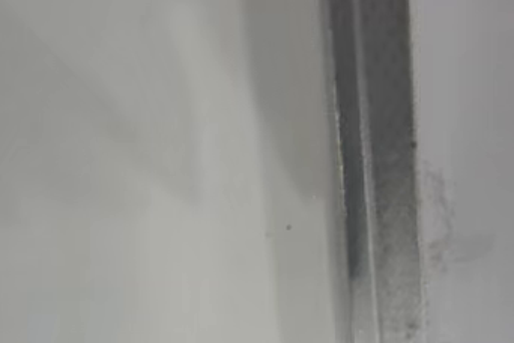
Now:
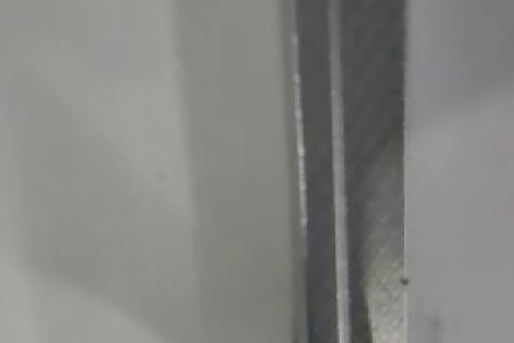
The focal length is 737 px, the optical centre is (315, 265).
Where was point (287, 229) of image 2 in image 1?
[326, 110]
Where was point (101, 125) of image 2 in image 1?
[191, 29]
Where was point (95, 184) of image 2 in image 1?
[186, 73]
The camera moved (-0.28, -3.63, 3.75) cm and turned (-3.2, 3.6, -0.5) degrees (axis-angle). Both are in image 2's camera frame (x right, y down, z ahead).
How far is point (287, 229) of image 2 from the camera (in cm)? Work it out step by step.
In image 1: (326, 110)
Lens distortion: small
With the camera's turn undone = (326, 110) rotated by (3.2, -3.6, 0.5) degrees = (281, 66)
Disparity in y = 66 - 229 = -163 px
Pixels from centre = 66 - 265 = -199 px
Depth = (focal length * move down - pixels from centre * move ahead) / disparity = (737 * (-3.63) - (-199) * 3.75) / (-163) = (-2675.31 - (-746.25)) / (-163) = -1929.06 / (-163) = 11.8 cm
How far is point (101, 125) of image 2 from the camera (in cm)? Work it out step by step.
In image 1: (191, 29)
Lens distortion: small
With the camera's turn undone = (191, 29) rotated by (3.2, -3.6, 0.5) degrees = (142, -22)
Disparity in y = -22 - 125 = -147 px
Pixels from centre = -22 - 265 = -287 px
Depth = (focal length * move down - pixels from centre * move ahead) / disparity = (737 * (-3.63) - (-287) * 3.75) / (-147) = (-2675.31 - (-1076.25)) / (-147) = -1599.06 / (-147) = 10.9 cm
